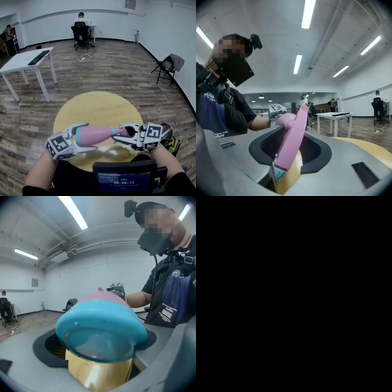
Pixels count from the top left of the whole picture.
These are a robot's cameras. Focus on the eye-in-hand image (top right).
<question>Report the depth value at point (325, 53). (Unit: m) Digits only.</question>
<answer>2.518</answer>
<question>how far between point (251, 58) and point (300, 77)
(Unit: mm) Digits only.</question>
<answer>3731</answer>
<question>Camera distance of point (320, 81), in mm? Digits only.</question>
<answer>4797</answer>
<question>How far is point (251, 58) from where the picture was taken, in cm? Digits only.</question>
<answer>258.4</answer>
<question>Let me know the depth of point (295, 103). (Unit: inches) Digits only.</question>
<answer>245.1</answer>
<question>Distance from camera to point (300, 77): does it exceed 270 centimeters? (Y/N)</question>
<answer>Y</answer>
